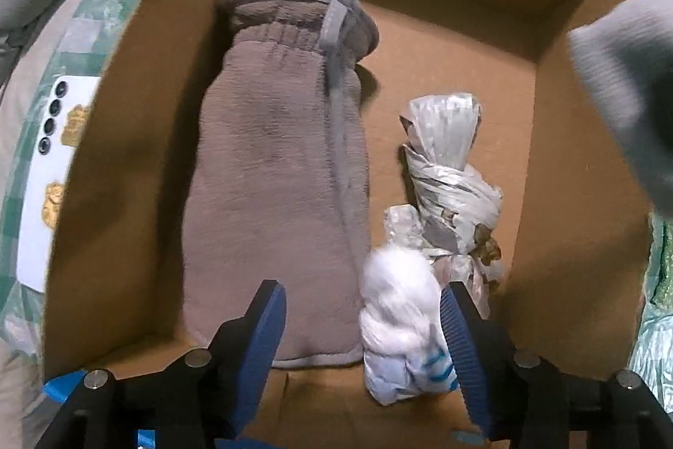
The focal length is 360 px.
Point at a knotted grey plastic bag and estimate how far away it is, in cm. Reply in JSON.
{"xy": [446, 163], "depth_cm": 18.8}
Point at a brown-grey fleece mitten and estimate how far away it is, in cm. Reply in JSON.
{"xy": [274, 163], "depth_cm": 17.5}
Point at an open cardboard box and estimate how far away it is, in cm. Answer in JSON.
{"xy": [569, 180], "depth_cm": 18.6}
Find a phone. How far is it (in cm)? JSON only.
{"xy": [48, 163], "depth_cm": 18.6}
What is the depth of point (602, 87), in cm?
7.3
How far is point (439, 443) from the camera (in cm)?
14.3
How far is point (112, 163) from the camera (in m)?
0.122
